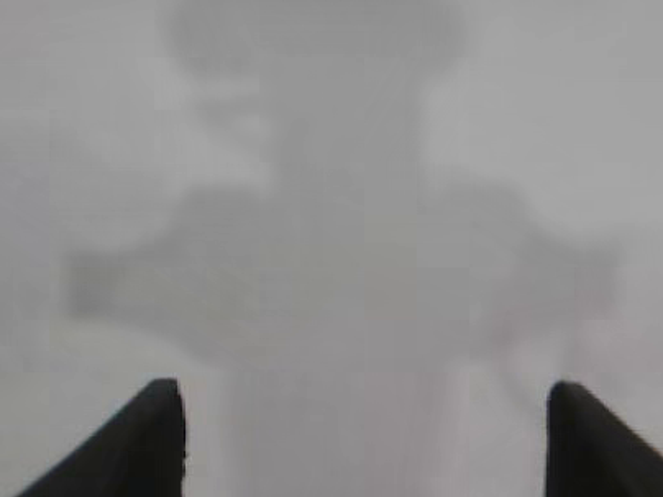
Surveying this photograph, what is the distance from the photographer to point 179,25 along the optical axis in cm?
24.0

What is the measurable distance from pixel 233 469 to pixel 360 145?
0.105 m

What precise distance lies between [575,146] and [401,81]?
0.183 ft

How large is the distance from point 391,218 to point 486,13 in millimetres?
66

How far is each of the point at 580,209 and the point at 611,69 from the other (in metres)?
0.042

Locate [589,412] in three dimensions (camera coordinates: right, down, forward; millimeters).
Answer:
(34, 22, 110)

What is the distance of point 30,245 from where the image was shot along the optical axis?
24.8 centimetres

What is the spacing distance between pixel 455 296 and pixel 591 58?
0.267ft

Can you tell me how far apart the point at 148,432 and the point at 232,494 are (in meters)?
0.164

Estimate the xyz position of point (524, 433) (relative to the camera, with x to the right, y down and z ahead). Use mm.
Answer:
(59, 57, 259)

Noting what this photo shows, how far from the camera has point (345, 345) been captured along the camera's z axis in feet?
0.830

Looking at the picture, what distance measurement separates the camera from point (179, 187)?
0.246 meters

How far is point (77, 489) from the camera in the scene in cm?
9.1

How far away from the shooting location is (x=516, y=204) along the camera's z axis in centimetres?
25.0

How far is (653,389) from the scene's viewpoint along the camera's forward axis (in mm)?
258

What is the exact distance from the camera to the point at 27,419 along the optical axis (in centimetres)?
25.5

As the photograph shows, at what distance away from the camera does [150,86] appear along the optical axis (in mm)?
242

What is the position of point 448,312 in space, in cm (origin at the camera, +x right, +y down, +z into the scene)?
(3.5, 1.9, 25.3)
